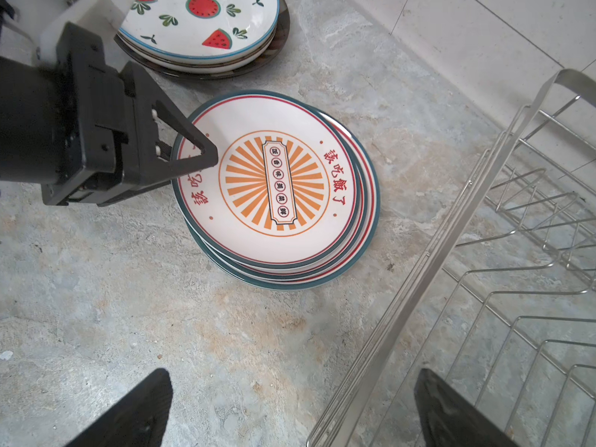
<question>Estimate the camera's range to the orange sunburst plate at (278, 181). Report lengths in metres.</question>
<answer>About 0.258 m</answer>
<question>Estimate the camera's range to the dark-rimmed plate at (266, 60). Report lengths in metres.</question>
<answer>About 0.315 m</answer>
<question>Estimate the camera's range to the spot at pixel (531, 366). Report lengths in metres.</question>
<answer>About 0.259 m</answer>
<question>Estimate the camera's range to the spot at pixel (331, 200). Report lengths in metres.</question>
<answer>About 0.261 m</answer>
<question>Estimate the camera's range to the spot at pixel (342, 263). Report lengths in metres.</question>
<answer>About 0.233 m</answer>
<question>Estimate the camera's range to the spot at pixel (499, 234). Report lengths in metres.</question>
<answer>About 0.314 m</answer>
